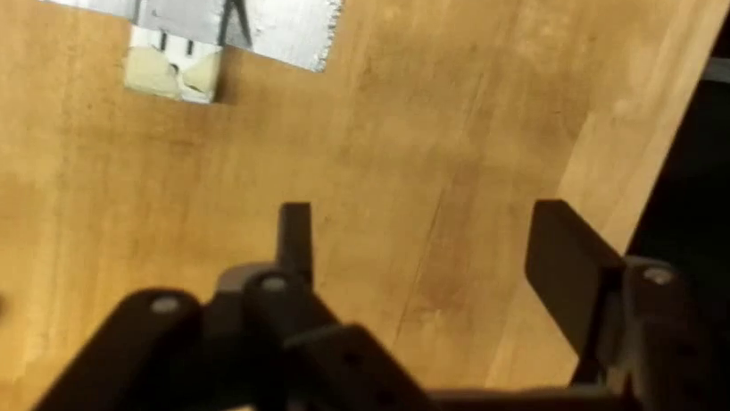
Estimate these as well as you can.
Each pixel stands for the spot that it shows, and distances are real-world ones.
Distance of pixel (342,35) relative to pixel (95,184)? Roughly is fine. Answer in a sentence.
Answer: The direct distance between pixel (95,184) and pixel (342,35) works out to 157 mm.
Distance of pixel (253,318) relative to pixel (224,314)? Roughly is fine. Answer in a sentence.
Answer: The direct distance between pixel (224,314) and pixel (253,318) works out to 8 mm.
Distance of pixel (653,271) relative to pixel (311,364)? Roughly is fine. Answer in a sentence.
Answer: The direct distance between pixel (311,364) and pixel (653,271) works out to 75 mm.
